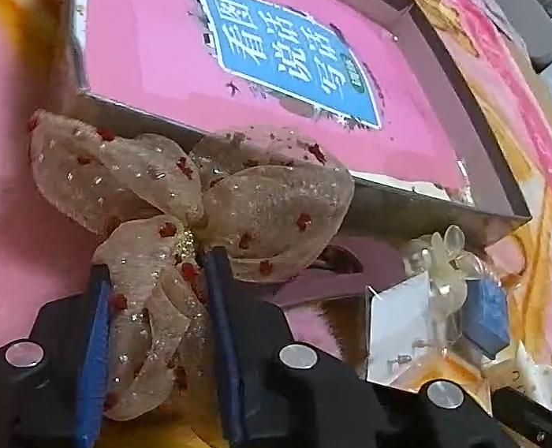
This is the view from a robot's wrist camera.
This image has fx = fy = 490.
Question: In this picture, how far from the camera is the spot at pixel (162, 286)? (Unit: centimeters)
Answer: Somewhere near 10.9 cm.

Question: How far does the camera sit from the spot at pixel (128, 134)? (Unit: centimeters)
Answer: The spot at pixel (128, 134) sits about 13.1 cm away.

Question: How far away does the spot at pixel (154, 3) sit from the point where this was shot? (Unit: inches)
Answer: Approximately 8.6 in.

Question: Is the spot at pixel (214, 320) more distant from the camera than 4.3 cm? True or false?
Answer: True

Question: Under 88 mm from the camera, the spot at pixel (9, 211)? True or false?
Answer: False

